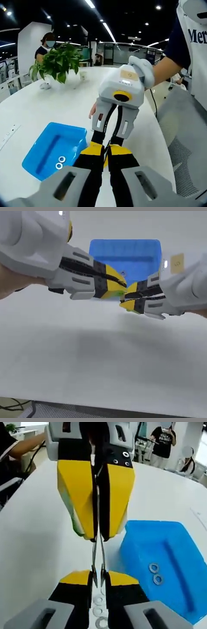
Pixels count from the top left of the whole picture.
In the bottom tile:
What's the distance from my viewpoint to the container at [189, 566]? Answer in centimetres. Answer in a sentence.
The container at [189, 566] lies at roughly 17.4 centimeters from the camera.
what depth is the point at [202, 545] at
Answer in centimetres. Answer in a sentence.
From the look of it, the point at [202, 545] is 25.6 centimeters from the camera.
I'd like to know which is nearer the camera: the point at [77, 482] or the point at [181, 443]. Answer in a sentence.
Comparing the point at [77, 482] and the point at [181, 443], the smaller distance from the camera belongs to the point at [77, 482].
